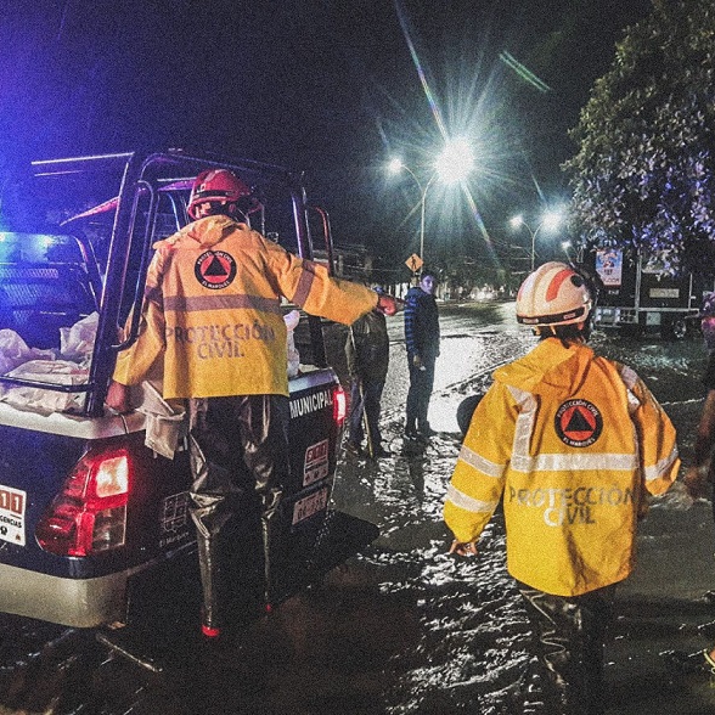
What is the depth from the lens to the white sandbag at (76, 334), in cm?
405.5
